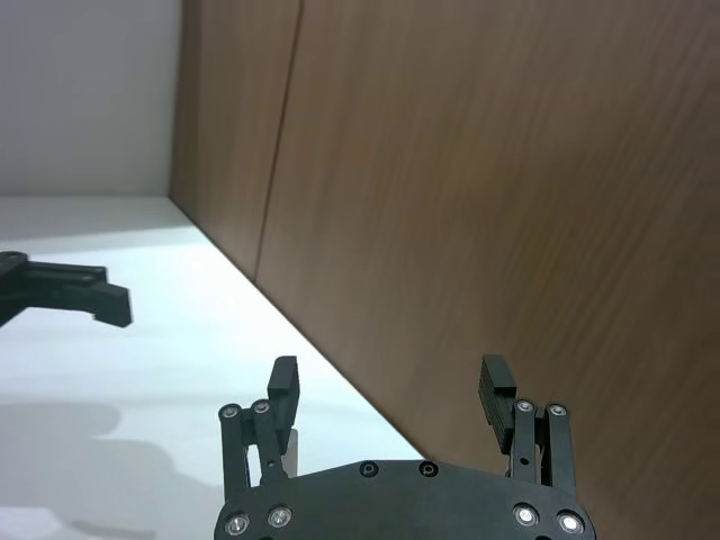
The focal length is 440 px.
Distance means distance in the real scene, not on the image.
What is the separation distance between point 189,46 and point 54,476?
0.679 m

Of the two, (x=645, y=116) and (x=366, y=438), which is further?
(x=366, y=438)

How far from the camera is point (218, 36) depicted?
0.671 metres

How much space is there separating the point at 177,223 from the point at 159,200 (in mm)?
107

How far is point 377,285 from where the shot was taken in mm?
475

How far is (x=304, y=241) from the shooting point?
56.5cm

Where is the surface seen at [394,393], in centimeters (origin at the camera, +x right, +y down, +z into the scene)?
(3.5, 13.2, 47.6)

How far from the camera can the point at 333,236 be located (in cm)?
52.0

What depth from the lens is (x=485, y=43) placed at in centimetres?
34.9

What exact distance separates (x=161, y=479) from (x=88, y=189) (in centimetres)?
64.0

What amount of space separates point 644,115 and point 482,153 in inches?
4.64

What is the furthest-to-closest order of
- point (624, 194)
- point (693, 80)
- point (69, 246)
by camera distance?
1. point (69, 246)
2. point (624, 194)
3. point (693, 80)

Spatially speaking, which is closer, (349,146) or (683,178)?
(683,178)

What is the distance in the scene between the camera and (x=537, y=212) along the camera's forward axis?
0.334 metres

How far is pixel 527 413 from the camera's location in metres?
0.143

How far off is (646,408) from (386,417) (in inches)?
10.43

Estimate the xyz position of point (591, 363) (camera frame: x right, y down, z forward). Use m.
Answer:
(0.166, 0.068, 0.318)

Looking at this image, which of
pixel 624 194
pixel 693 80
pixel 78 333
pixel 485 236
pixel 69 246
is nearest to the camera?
pixel 693 80

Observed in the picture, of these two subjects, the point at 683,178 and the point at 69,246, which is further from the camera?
the point at 69,246

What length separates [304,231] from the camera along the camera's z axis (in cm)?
56.2

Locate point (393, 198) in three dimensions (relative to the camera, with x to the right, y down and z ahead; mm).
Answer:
(31, -71, 442)

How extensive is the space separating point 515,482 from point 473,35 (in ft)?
1.145

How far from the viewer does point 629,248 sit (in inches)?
11.42
